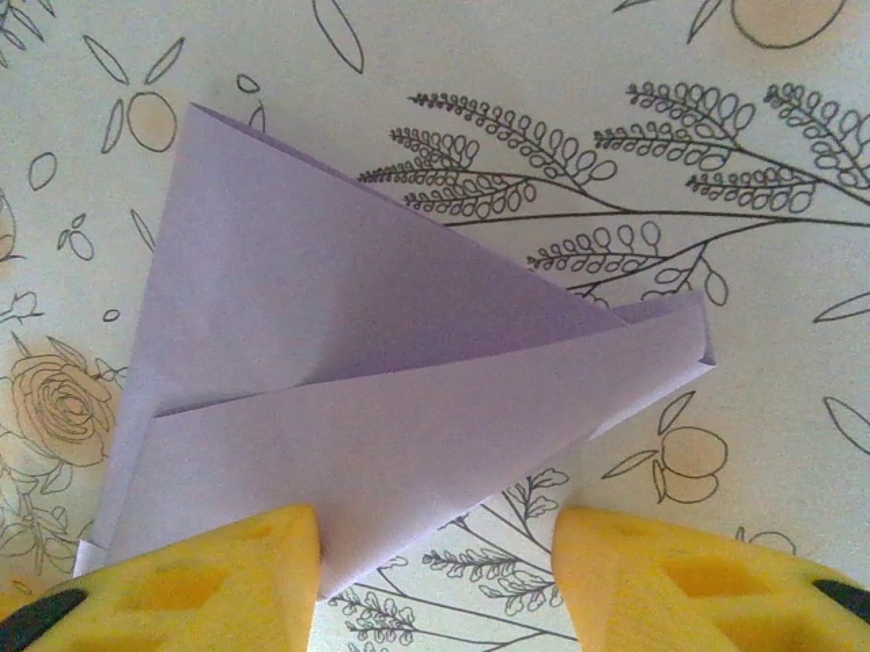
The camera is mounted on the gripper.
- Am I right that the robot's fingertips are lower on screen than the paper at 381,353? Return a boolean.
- true
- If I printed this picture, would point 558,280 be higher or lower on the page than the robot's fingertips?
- higher
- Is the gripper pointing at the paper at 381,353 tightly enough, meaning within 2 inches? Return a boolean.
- true
